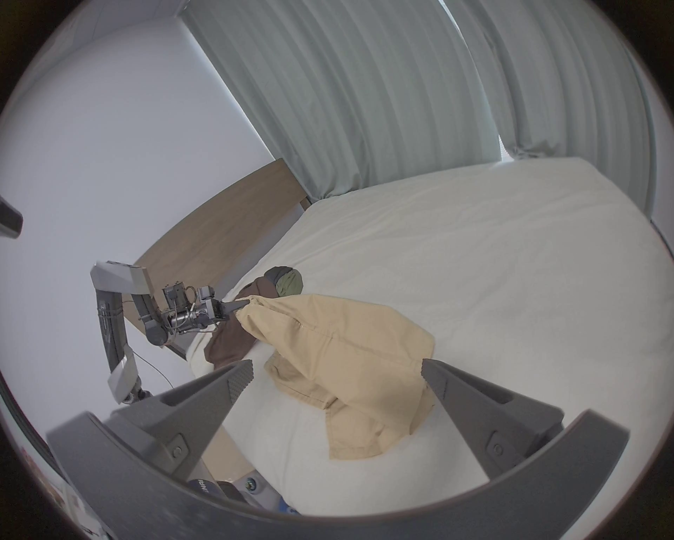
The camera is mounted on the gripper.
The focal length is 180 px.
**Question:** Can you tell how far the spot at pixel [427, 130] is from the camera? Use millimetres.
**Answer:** The spot at pixel [427, 130] sits about 811 millimetres away.

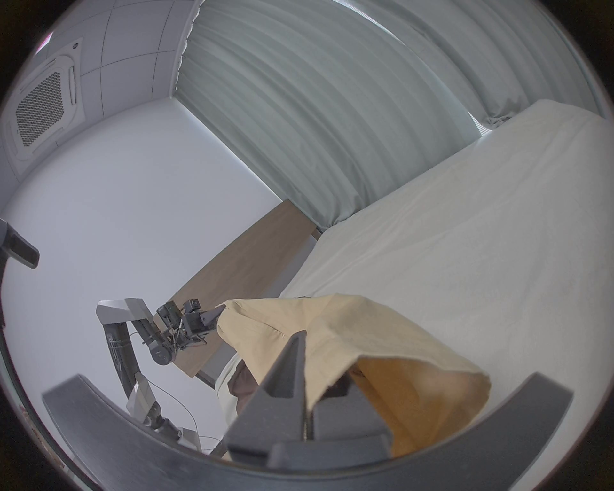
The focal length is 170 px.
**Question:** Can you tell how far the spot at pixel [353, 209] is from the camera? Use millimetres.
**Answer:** The spot at pixel [353, 209] sits about 1273 millimetres away.

